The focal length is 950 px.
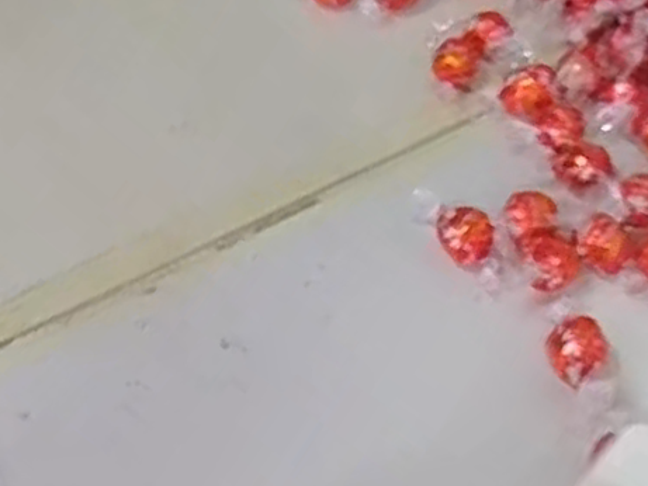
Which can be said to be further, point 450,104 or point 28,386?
point 450,104

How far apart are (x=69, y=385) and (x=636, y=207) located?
0.296 m

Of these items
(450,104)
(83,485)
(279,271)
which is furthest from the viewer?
(450,104)

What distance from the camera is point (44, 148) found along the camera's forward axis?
555 millimetres

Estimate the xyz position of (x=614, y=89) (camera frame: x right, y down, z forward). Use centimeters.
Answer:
(16.6, -8.8, 53.0)

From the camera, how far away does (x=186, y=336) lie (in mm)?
486

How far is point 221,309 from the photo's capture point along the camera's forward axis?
493 millimetres

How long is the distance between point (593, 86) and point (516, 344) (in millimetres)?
167

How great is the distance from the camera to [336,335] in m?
0.482

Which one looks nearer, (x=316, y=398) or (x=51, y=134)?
(x=316, y=398)

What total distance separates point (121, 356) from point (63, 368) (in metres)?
0.029

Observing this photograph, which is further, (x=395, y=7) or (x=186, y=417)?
(x=395, y=7)

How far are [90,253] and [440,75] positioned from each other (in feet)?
0.734

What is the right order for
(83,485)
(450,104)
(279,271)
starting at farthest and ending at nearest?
1. (450,104)
2. (279,271)
3. (83,485)

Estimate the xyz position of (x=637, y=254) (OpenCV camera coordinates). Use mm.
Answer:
(161, 6, 481)

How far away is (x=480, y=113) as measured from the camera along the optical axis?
547mm

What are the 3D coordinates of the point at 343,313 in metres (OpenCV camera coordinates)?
(0.010, 0.036, 0.488)

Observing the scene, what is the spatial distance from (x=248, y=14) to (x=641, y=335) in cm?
32.1

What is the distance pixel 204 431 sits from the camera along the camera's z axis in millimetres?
458

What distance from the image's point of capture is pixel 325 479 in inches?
17.26

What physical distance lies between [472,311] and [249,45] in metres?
0.234

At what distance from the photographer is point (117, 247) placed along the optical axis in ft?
1.697

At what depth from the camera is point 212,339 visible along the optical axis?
485mm
